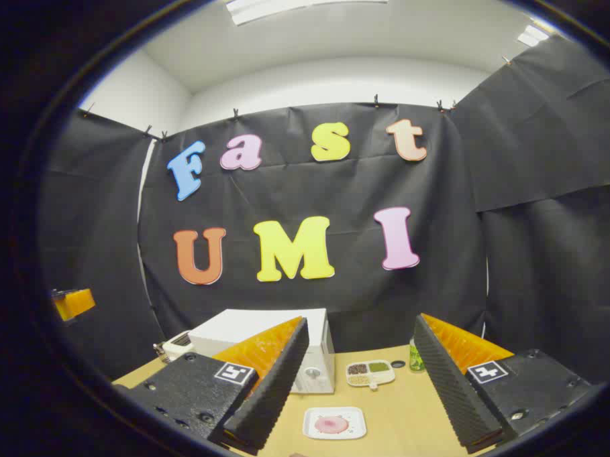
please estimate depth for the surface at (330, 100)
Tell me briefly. Around 114.2 cm.
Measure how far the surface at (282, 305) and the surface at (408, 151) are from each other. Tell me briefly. They're about 106.7 cm apart.
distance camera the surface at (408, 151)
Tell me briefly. The camera is 93.6 cm from the surface at (408, 151).
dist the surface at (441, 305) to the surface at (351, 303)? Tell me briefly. 44.5 cm
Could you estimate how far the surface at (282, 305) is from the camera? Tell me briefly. Maybe 97.2 cm.
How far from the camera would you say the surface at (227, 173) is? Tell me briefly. 106.5 cm, roughly.
